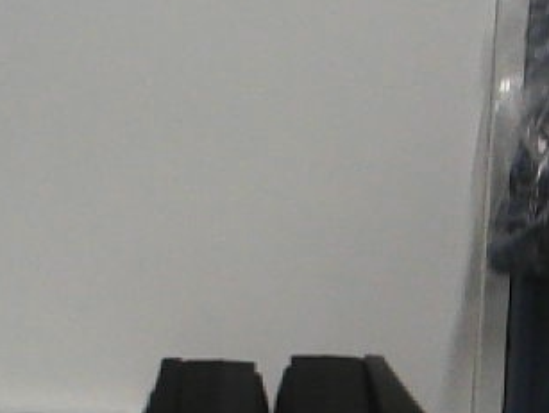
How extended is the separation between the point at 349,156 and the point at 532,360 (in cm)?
24.6

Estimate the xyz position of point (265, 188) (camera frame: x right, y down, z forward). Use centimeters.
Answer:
(-0.8, -1.7, 82.7)

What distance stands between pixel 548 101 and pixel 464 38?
3.87 inches

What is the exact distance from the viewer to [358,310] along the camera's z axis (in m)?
0.840

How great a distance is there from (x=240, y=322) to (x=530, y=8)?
0.388 m

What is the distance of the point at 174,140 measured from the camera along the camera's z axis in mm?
824

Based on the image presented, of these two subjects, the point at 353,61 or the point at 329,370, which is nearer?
the point at 329,370

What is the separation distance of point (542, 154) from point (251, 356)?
12.75 inches

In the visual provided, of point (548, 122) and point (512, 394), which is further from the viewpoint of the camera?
point (512, 394)

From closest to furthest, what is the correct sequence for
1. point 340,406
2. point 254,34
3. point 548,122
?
point 340,406 → point 548,122 → point 254,34

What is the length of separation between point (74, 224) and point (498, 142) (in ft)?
1.300

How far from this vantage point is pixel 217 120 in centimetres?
82.0

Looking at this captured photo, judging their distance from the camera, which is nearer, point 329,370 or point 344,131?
point 329,370

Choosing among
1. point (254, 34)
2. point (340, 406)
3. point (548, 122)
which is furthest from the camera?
point (254, 34)

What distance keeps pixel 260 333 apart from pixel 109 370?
150 mm

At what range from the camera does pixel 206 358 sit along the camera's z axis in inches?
32.83

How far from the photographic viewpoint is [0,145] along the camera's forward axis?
82.9 cm

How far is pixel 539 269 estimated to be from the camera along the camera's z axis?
28.80 inches

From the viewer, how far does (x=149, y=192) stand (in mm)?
831

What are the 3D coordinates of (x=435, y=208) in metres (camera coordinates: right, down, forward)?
(0.149, 0.002, 0.824)

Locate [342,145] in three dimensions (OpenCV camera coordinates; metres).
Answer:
(0.063, -0.056, 0.819)

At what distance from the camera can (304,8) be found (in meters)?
0.804

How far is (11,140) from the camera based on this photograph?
829 millimetres
